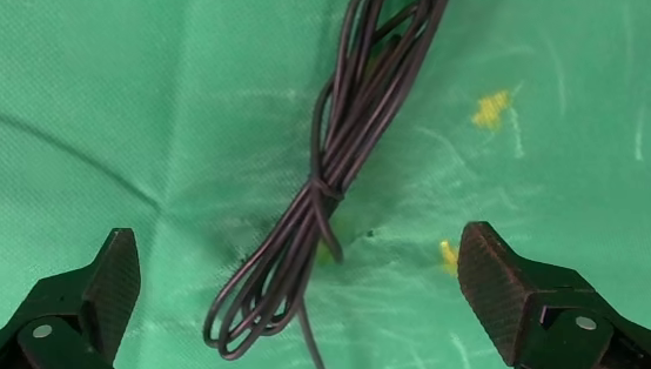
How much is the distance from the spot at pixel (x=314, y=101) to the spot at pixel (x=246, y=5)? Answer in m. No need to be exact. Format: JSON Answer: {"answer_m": 0.04}
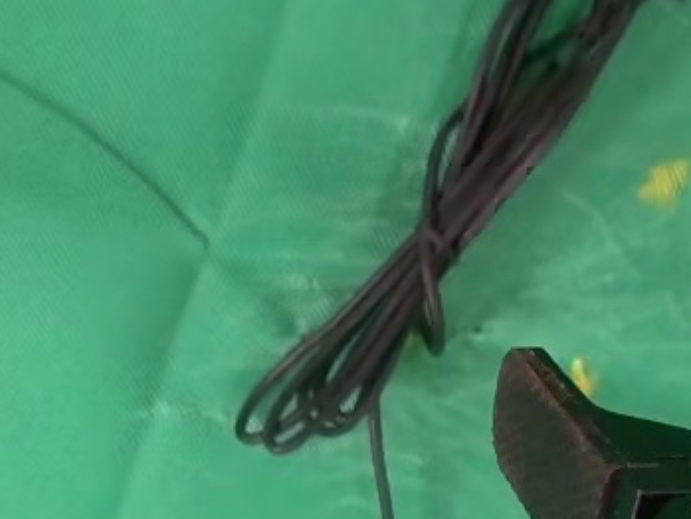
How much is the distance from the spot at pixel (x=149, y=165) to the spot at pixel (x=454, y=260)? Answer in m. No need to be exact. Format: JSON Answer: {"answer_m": 0.08}
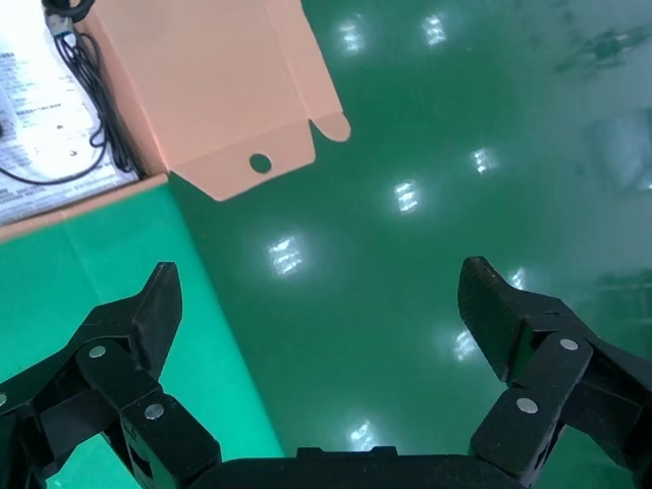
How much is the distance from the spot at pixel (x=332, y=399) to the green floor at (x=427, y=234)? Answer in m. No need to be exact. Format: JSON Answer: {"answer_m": 0.30}
